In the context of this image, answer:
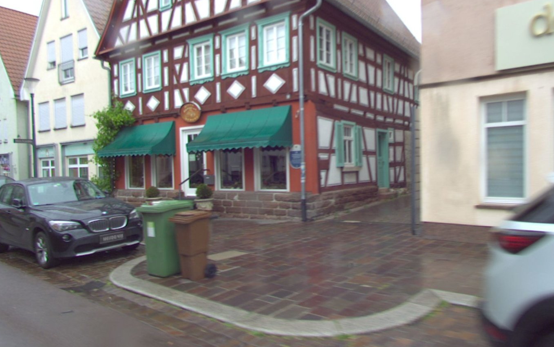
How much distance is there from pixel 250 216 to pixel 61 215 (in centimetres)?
564

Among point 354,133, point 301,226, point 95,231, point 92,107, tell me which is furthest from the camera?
point 92,107

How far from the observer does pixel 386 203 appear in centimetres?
1401

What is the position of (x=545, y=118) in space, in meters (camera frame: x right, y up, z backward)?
(4.26, 0.84, -6.27)

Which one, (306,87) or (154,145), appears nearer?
(306,87)

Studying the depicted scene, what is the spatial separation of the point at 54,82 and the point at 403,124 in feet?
55.2

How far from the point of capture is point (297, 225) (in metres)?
10.8

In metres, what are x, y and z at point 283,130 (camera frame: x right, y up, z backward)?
(0.20, 1.13, -10.93)

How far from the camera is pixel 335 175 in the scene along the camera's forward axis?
11.9 metres

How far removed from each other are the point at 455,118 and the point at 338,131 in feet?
16.5

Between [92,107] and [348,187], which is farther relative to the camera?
[92,107]

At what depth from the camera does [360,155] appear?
1321cm

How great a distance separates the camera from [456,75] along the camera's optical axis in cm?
709

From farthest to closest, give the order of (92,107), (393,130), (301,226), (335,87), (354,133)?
(92,107) → (393,130) → (354,133) → (335,87) → (301,226)

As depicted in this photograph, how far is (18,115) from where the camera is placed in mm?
25637

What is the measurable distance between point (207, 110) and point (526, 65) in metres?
9.20

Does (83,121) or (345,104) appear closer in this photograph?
(345,104)

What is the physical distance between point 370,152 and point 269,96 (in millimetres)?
4547

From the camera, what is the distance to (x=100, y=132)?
16.1 meters

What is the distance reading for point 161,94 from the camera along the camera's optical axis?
14.4 meters

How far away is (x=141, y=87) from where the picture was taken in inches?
593

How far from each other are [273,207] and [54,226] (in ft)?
18.7

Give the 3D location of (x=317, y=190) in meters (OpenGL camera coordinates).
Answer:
(1.11, -0.43, -10.98)
